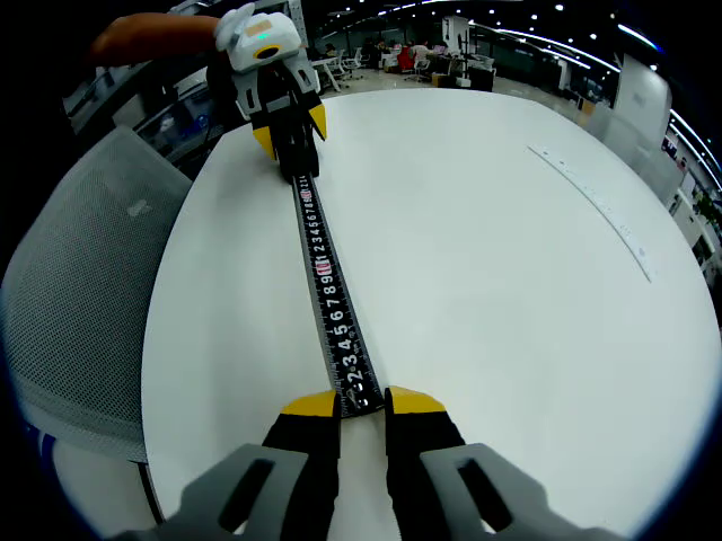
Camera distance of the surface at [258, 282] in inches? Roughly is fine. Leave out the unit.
7
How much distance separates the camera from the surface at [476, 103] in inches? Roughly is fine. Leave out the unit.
18
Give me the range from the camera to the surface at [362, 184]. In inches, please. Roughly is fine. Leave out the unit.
10
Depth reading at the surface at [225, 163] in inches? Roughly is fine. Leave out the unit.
13
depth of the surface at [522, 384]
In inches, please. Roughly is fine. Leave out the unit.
5
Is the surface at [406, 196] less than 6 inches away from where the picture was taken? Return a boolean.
False
